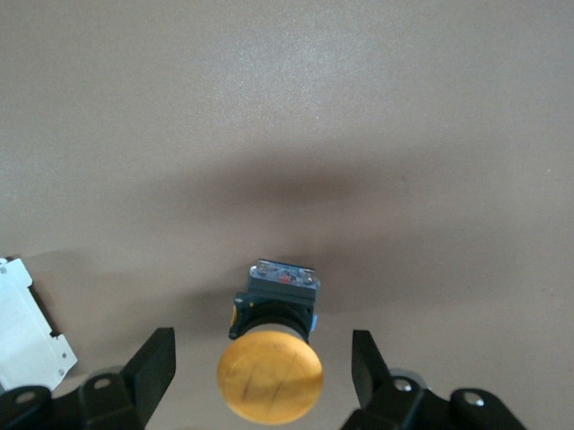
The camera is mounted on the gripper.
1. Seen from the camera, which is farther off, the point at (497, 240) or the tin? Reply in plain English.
There isn't a tin in this view.
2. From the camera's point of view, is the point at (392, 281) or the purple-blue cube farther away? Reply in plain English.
I can't spot any purple-blue cube.
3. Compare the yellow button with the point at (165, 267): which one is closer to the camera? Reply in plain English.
The nearer one is the yellow button.
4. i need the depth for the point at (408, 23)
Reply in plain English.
Approximately 16.3 cm.
